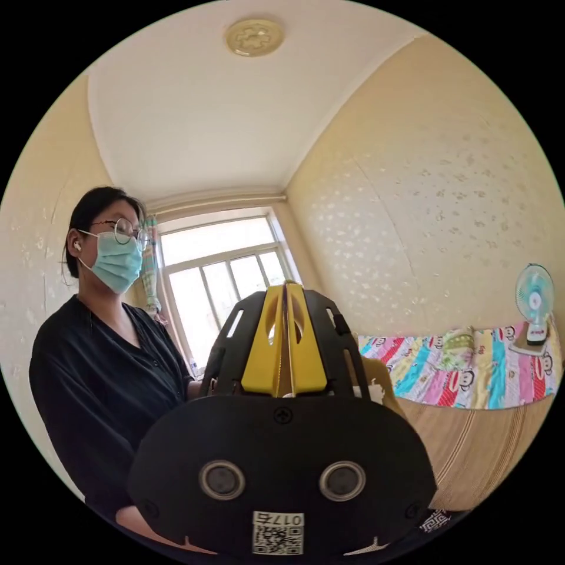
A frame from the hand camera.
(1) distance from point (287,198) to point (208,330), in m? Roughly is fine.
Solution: Roughly 2.3 m.
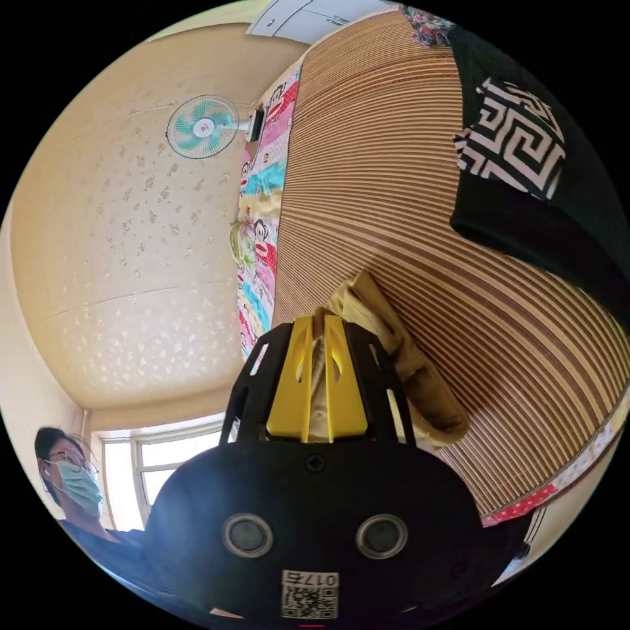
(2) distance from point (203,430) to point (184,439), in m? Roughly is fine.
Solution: Roughly 0.3 m.
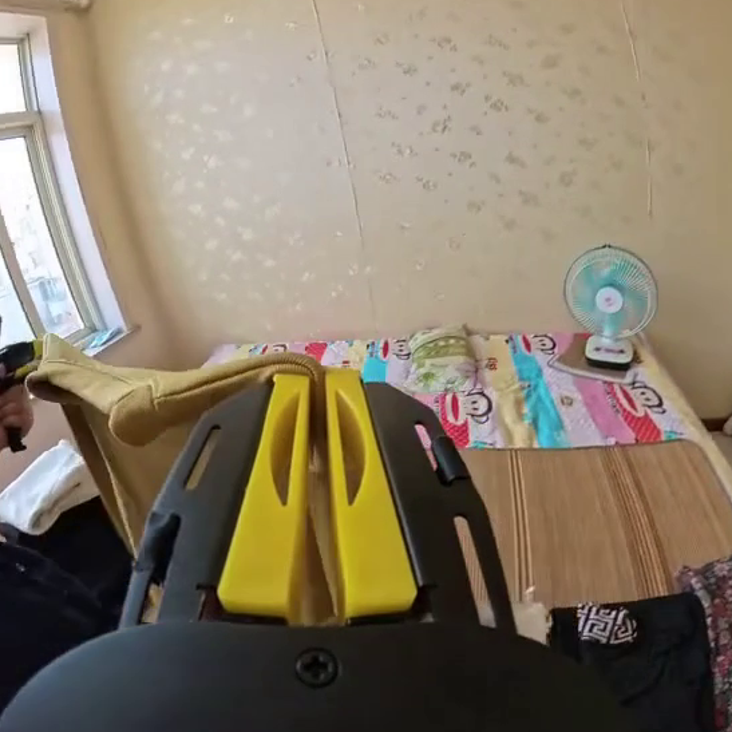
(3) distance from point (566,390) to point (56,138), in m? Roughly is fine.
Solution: Roughly 2.7 m.
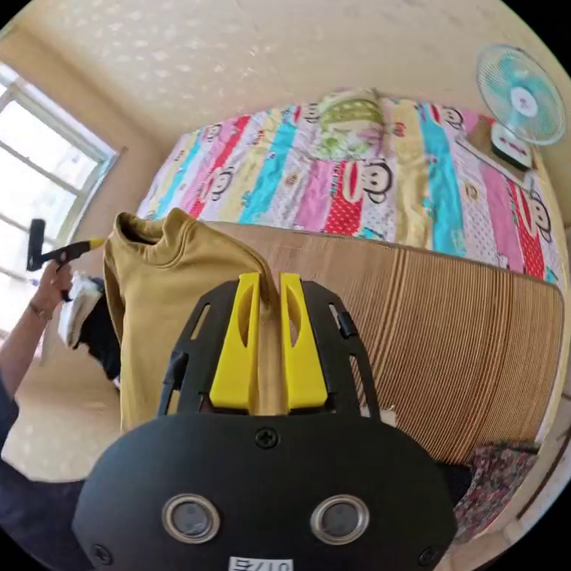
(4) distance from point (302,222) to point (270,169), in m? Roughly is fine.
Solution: Roughly 0.3 m.
